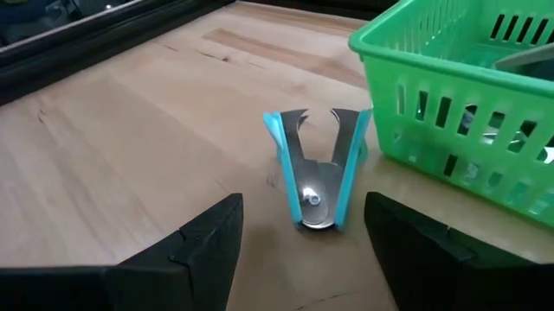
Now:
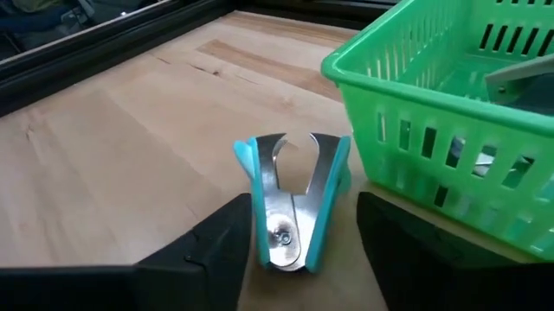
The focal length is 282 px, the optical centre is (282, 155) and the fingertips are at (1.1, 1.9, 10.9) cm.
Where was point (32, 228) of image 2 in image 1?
[61, 202]
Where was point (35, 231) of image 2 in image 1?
[67, 207]
